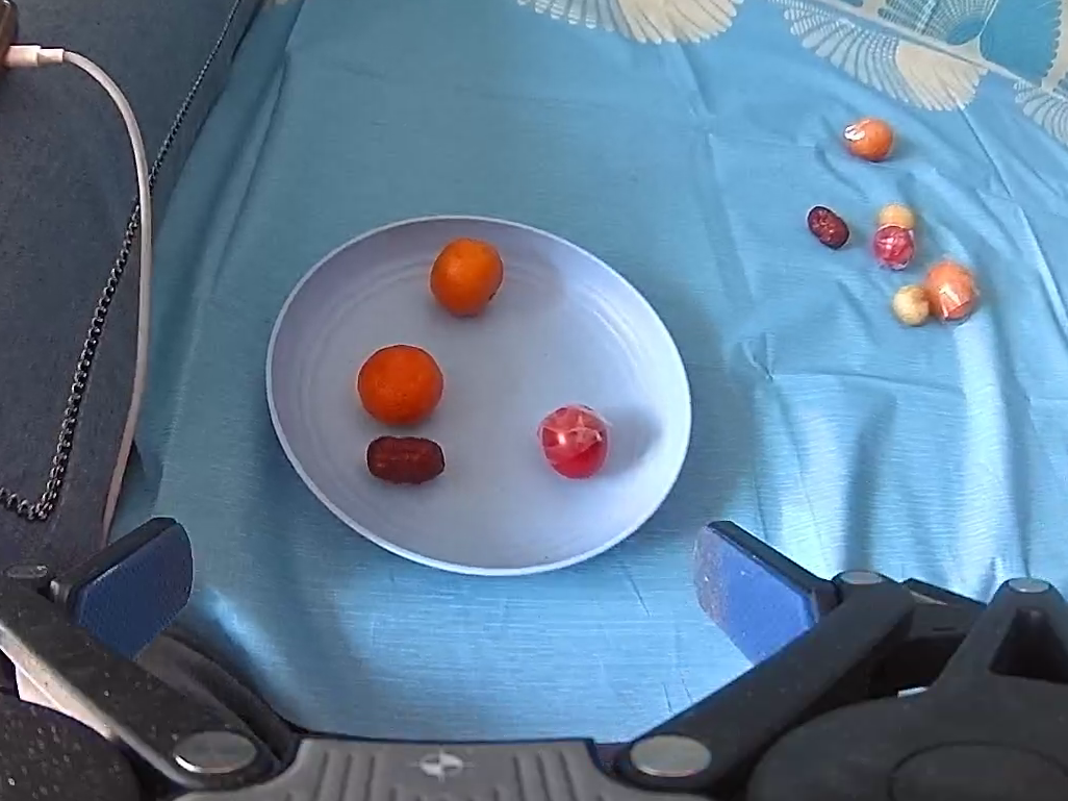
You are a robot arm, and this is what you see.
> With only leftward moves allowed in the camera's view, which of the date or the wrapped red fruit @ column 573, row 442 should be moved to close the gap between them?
The wrapped red fruit
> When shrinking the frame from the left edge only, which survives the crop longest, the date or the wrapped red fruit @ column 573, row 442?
The wrapped red fruit
